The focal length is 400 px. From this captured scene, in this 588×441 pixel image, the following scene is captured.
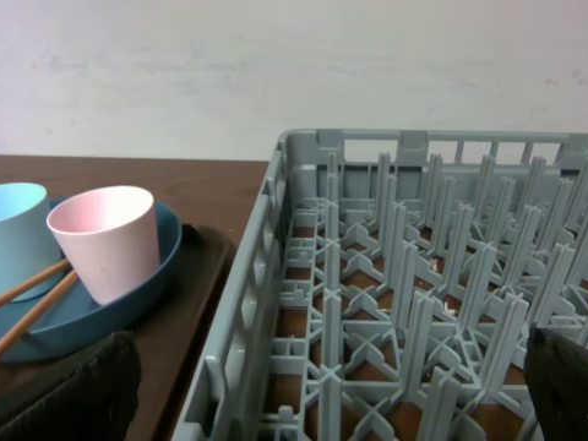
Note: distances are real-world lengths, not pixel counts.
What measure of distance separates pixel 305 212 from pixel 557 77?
38.8cm

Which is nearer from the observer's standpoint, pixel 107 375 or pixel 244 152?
pixel 107 375

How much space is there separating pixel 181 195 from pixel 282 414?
35.1 centimetres

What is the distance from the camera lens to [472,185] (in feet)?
1.40

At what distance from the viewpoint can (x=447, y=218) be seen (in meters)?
0.40

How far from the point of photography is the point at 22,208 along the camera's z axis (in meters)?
0.36

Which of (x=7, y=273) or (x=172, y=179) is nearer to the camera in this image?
(x=7, y=273)

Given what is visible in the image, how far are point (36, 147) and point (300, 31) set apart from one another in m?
0.46

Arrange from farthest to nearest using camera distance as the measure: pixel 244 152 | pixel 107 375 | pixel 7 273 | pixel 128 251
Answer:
pixel 244 152
pixel 7 273
pixel 128 251
pixel 107 375

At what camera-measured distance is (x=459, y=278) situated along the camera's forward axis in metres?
0.34

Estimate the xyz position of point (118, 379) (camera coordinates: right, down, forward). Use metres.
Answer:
(-0.038, 0.035, 0.090)

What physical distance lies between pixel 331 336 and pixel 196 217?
0.26 meters

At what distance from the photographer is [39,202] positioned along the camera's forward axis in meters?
0.33

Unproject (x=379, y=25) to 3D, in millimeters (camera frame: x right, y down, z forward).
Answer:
(110, -252, 502)

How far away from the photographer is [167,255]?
1.172ft

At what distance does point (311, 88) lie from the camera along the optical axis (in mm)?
554

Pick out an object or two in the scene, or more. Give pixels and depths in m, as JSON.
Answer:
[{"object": "pink cup", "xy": [108, 239], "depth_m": 0.297}]

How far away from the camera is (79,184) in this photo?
0.57 metres
